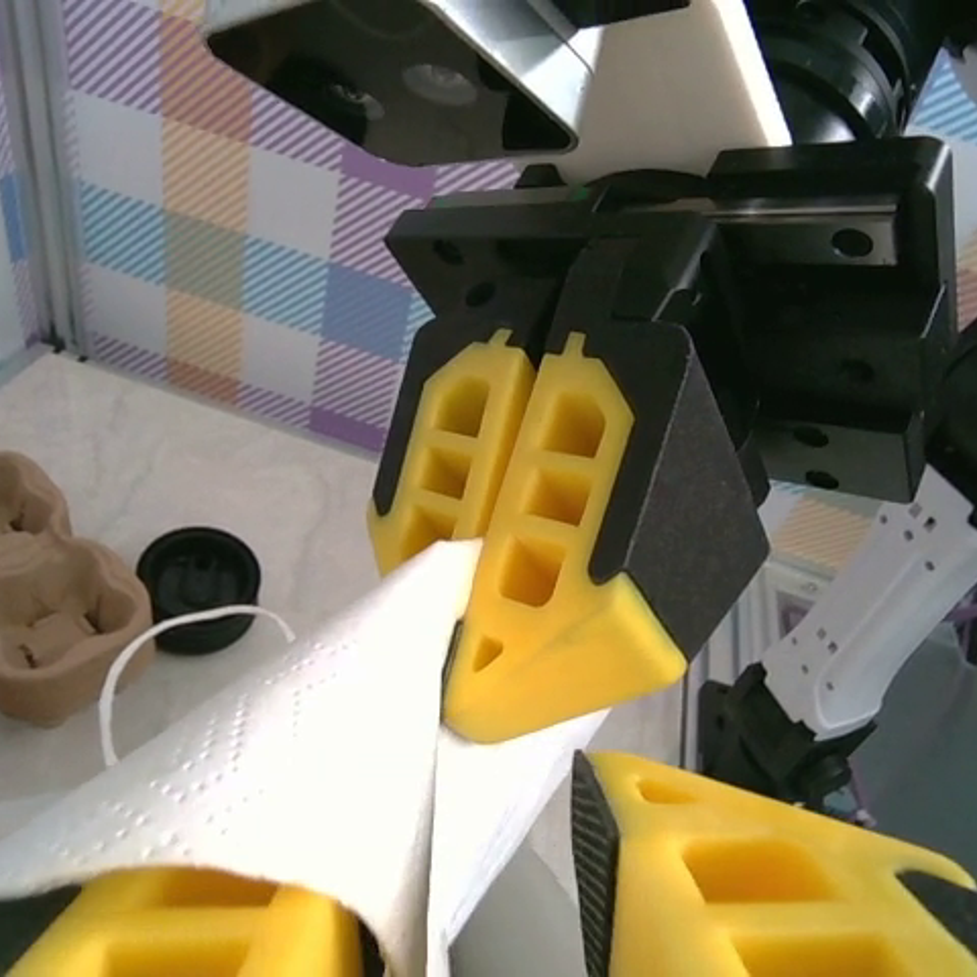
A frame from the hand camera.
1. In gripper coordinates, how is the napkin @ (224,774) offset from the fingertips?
It's 0.023 m to the left, 0.020 m up and 0.016 m back.
